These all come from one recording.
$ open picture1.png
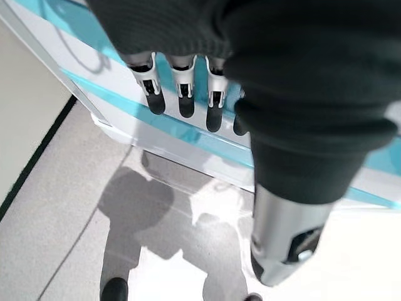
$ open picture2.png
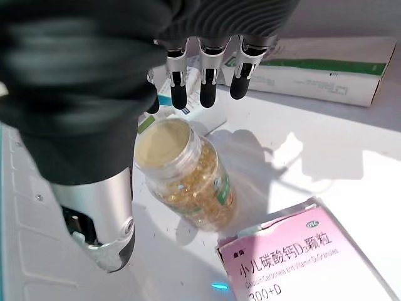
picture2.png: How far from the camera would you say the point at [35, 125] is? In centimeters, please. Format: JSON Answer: {"result_cm": 4.5}
